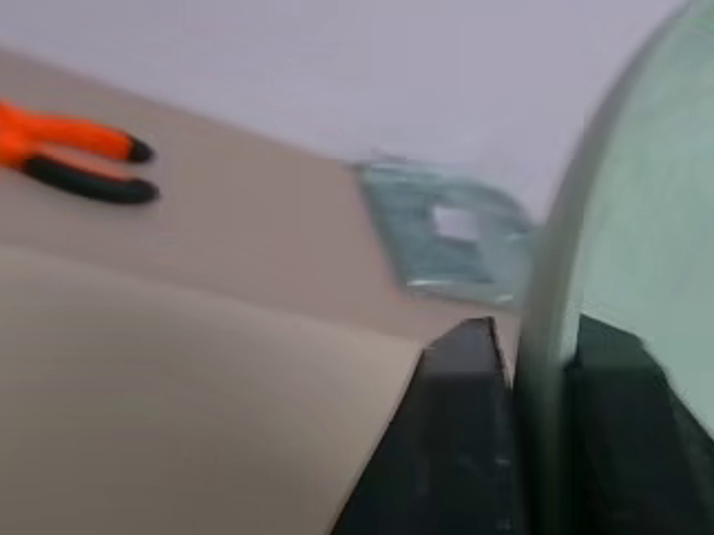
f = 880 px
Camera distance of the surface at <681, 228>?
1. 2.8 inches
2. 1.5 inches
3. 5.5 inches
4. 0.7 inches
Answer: 3.
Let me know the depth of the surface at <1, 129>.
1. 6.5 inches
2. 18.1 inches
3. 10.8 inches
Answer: 2.
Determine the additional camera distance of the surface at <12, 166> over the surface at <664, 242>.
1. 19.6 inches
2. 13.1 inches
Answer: 2.
